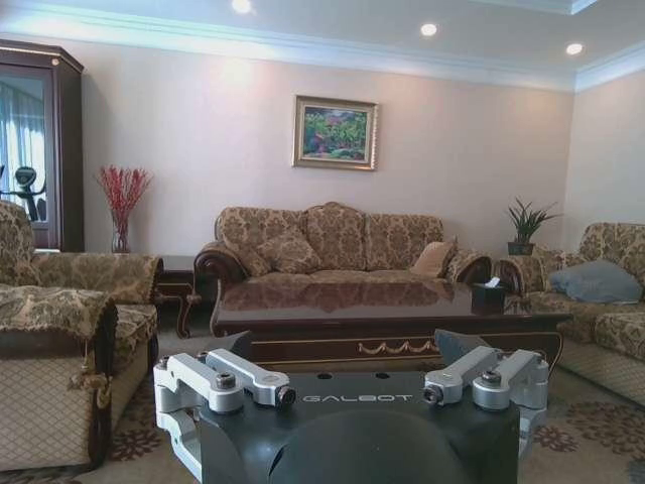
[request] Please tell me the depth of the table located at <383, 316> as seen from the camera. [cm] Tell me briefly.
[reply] Looking through the camera, the table located at <383, 316> is about 175.2 cm away.
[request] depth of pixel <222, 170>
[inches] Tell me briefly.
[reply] The camera is separated from pixel <222, 170> by 139.1 in.
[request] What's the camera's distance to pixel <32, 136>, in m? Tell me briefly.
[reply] From the viewpoint of this photo, pixel <32, 136> is 2.903 m away.
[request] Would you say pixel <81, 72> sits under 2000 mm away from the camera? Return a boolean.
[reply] False
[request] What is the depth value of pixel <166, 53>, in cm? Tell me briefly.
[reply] The camera is separated from pixel <166, 53> by 334.8 cm.
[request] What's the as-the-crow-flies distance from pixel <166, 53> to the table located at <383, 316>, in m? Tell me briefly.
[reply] The straight-line distance between pixel <166, 53> and the table located at <383, 316> is 2.981 m.
